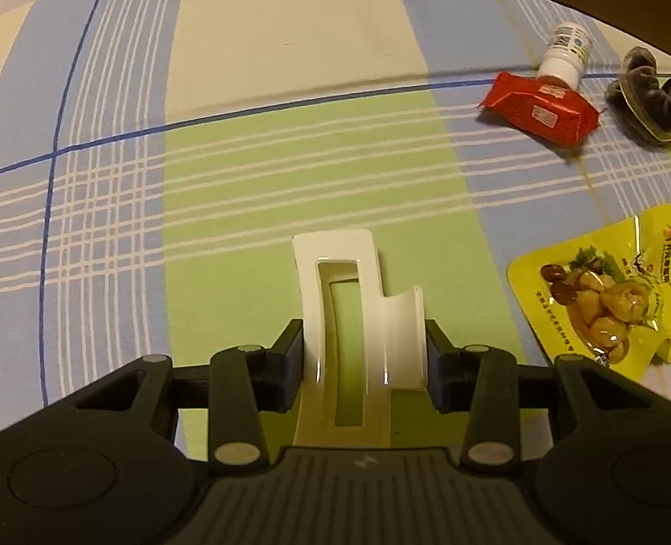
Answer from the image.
Query: what is distance of point (105,148) to the camera
Result: about 20.2 cm
Query: What is the depth value of the white plastic clip near (343,314)?
Result: about 17.1 cm
Query: How far from the camera would you say the yellow snack pouch near (608,286) is?
Result: about 16.7 cm
Query: How far does the red packet near (540,112) lie from the point of view of this shot?
Result: about 18.6 cm
Query: At what distance from the camera does the dark scrunchie near (656,101) appear?
Result: about 17.5 cm
Query: Which lies at a shorter distance from the camera: the small white bottle near (563,53) or point (78,385)?
Result: point (78,385)
